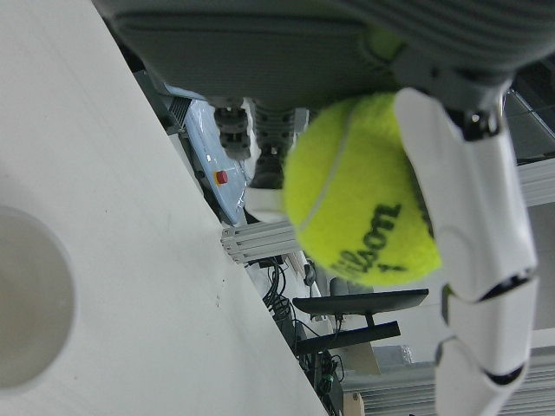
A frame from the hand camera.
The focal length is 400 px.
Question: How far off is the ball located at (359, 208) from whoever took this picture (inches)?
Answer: 3.2

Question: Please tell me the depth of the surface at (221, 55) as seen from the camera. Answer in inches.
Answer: 3.0

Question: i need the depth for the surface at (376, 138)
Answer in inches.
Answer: 3.0

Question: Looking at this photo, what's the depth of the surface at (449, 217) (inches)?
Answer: 2.9

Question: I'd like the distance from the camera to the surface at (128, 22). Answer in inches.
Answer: 2.8

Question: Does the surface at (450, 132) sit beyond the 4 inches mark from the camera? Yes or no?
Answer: no

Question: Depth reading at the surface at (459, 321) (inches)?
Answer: 3.2

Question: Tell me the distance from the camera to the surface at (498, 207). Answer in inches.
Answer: 2.8

